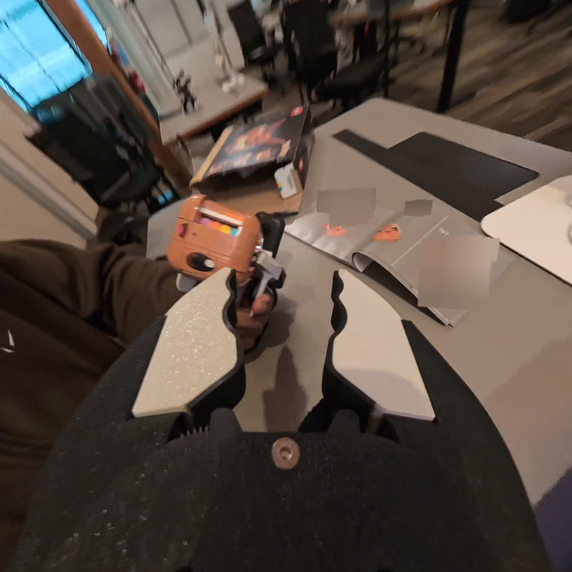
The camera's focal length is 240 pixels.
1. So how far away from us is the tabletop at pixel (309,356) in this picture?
31.2 centimetres
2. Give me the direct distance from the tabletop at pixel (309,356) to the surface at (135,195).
227.7 centimetres
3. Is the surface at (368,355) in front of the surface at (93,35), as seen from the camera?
yes
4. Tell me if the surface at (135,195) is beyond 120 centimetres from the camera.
yes
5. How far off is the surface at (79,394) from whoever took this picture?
28.9 centimetres
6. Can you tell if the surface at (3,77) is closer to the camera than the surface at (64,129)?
no
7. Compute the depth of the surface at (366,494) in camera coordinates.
4.4 centimetres
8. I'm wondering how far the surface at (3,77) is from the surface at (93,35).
470.7 centimetres
